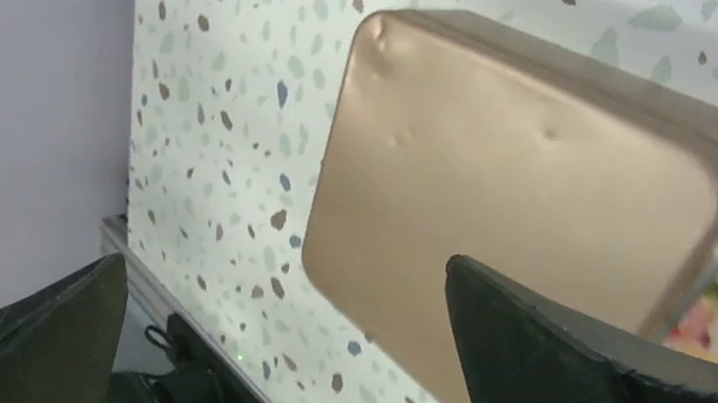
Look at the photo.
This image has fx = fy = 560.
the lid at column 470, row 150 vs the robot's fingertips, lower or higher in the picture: higher
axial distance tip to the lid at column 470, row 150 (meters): 0.10
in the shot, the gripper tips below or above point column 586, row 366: above
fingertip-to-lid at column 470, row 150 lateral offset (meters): right 0.08
